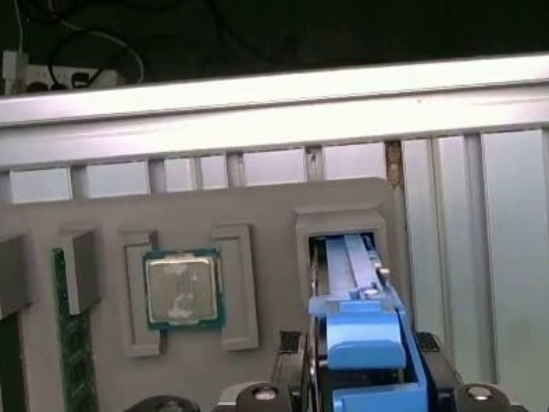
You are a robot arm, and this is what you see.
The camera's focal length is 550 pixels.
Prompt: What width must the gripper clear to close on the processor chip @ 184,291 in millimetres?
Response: 35

